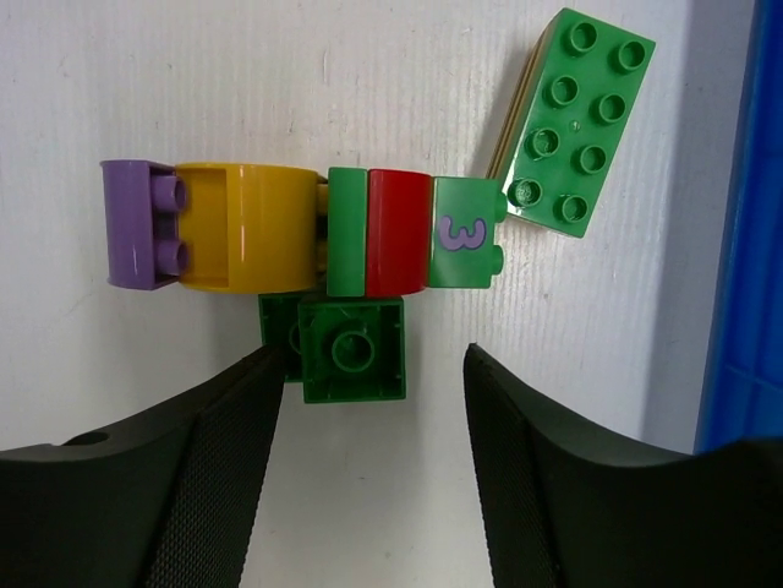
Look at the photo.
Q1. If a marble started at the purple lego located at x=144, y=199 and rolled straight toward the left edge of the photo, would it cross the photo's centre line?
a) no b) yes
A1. a

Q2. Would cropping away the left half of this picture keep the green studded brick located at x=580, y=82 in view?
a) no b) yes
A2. b

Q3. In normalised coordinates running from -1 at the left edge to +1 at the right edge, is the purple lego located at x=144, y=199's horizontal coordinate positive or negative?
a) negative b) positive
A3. a

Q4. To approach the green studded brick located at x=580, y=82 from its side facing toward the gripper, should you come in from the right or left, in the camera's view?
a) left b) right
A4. a

